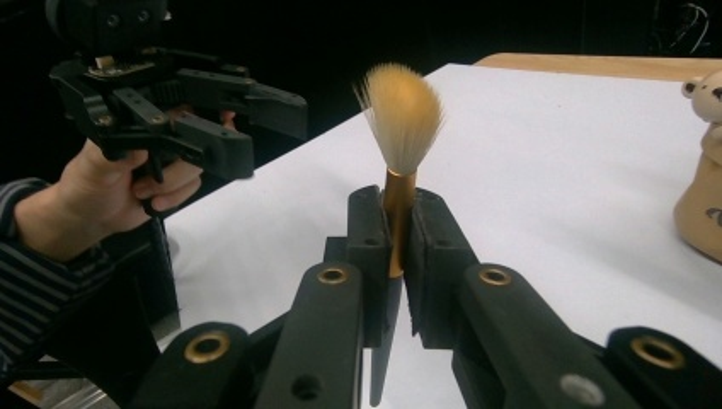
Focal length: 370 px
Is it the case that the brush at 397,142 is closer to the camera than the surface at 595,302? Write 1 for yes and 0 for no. 1
